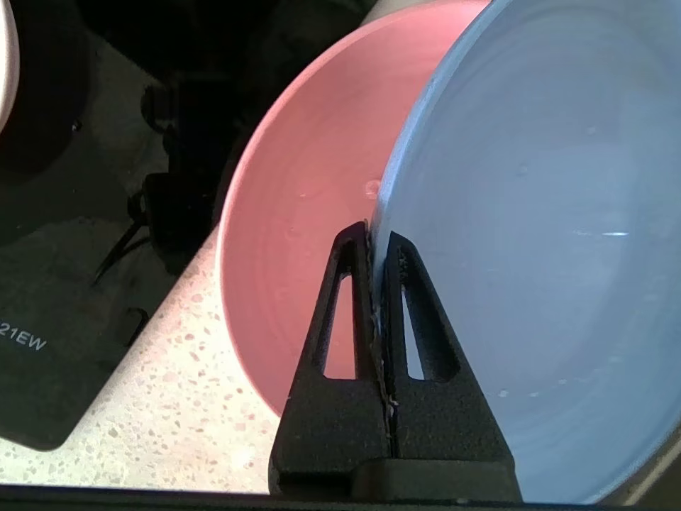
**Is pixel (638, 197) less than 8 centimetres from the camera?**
no

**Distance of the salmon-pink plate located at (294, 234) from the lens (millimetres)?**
Around 183 millimetres.

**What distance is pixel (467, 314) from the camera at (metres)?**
The camera is 0.170 metres from pixel (467, 314).

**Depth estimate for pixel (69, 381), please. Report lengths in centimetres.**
Approximately 18.3 centimetres.

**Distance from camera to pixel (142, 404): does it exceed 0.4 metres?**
no

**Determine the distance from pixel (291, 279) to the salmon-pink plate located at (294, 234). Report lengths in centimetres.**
roughly 1.8 centimetres

